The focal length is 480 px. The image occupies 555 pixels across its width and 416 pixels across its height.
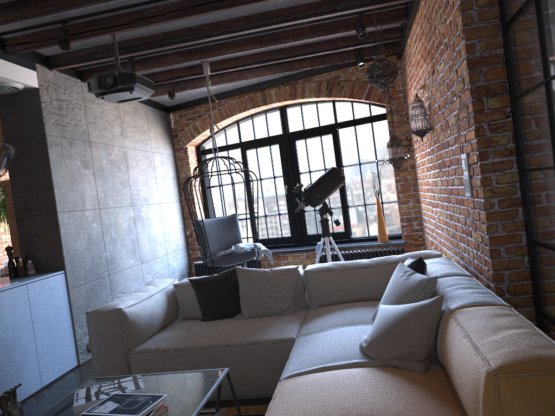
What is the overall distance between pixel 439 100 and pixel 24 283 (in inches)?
133

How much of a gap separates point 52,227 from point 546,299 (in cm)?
372

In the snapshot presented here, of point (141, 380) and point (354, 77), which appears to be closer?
point (141, 380)

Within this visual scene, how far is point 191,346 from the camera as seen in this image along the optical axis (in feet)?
9.98

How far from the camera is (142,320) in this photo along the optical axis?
128 inches

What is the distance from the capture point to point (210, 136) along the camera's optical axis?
22.8 feet

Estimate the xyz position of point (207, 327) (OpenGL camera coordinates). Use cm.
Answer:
(-48, -80, -329)

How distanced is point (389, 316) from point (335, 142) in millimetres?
4066

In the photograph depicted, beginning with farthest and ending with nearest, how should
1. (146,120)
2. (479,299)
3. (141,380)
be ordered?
(146,120)
(141,380)
(479,299)

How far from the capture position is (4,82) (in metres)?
3.81

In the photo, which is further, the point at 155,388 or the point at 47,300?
the point at 47,300

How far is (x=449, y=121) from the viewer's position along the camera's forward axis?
10.6ft

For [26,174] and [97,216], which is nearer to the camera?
[26,174]

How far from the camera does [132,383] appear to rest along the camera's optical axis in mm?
2272

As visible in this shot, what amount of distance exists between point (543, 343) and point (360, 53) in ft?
13.9

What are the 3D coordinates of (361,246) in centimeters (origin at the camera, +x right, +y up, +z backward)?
(101, -42, -578)

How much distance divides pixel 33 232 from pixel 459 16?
145 inches

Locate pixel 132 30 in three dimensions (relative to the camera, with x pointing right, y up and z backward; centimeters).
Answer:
(-109, 136, -360)

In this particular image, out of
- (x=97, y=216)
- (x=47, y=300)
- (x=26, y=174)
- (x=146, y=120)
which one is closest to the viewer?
(x=47, y=300)

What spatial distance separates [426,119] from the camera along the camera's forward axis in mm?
3975

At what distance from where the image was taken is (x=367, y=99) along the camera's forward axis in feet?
18.4

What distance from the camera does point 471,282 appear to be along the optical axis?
2550mm

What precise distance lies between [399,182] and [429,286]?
3.25 m
